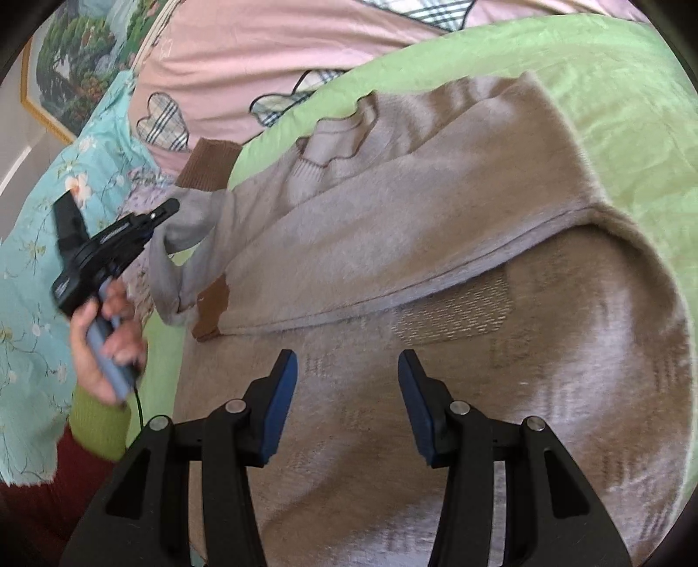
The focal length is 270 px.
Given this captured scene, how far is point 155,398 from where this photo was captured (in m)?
0.332

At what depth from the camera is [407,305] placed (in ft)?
0.586

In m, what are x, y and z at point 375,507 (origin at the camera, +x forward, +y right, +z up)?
(0.115, 0.017, -0.126)

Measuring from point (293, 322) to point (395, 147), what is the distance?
7.66 inches

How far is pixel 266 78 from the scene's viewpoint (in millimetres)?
343

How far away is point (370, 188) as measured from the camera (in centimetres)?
24.1

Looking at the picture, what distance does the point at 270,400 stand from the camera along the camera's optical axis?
7.9 cm

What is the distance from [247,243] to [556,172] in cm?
32.6

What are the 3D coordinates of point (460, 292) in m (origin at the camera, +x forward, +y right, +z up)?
(0.159, 0.072, -0.003)

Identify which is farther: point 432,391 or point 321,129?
point 321,129

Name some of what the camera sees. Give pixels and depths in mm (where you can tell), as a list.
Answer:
- turquoise floral sheet (39, 244)
- light green cloth (611, 87)
- small beige knit sweater (392, 244): 206 mm

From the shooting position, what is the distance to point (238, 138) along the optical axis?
47.5cm

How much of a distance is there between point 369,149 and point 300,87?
0.799 feet

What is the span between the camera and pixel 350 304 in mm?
200

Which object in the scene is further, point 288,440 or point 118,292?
point 118,292

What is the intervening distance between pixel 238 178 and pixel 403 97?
1.079 ft

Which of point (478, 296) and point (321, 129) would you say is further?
point (321, 129)

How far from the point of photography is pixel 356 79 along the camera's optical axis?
1.025 feet
